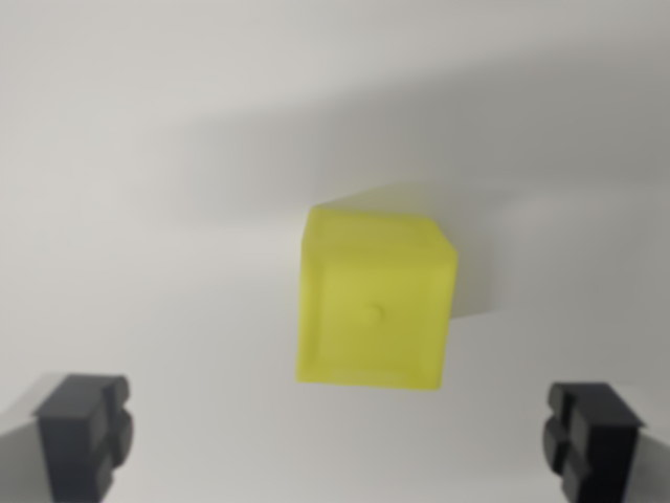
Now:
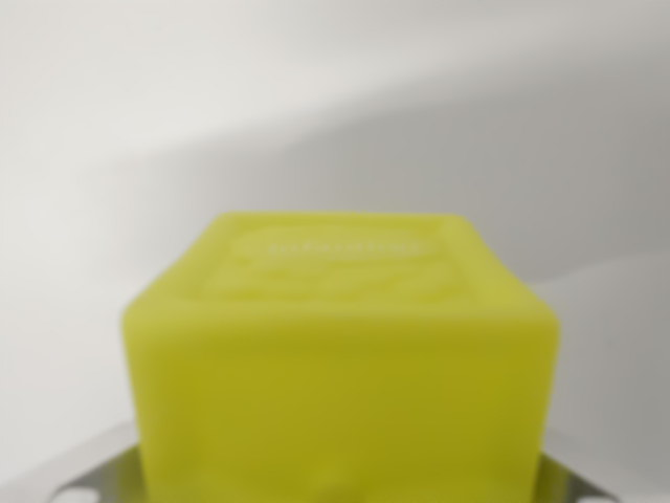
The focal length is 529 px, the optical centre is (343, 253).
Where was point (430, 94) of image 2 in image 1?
[441, 157]
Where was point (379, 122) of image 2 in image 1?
[401, 175]
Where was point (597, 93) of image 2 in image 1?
[563, 165]
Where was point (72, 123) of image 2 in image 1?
[168, 161]
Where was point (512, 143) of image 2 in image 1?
[499, 196]
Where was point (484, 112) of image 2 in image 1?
[479, 173]
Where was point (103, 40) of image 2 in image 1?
[198, 102]
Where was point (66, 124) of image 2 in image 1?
[163, 161]
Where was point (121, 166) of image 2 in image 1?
[203, 195]
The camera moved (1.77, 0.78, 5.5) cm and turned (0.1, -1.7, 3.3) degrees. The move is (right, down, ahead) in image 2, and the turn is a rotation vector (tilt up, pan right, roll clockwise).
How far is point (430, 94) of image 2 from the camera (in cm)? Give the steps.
Same point in image 1: (441, 157)
Lens distortion: small
Corrected for the turn = (441, 157) rotated by (-0.1, 1.7, -3.3) degrees = (452, 151)
Shift in y = 151 - 94 = 57 px
Pixels from centre = 151 - 253 = -102 px
Depth = (focal length * move down - pixels from centre * move ahead) / shift = (529 * 0.78 - (-102) * 5.5) / 57 = (412.62 - (-561)) / 57 = 973.62 / 57 = 17.1 cm
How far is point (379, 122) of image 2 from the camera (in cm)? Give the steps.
Same point in image 1: (401, 175)
Lens distortion: small
Corrected for the turn = (401, 175) rotated by (-0.1, 1.7, -3.3) degrees = (412, 172)
Shift in y = 172 - 122 = 50 px
Pixels from centre = 172 - 253 = -81 px
Depth = (focal length * move down - pixels from centre * move ahead) / shift = (529 * 0.78 - (-81) * 5.5) / 50 = (412.62 - (-445.5)) / 50 = 858.12 / 50 = 17.2 cm
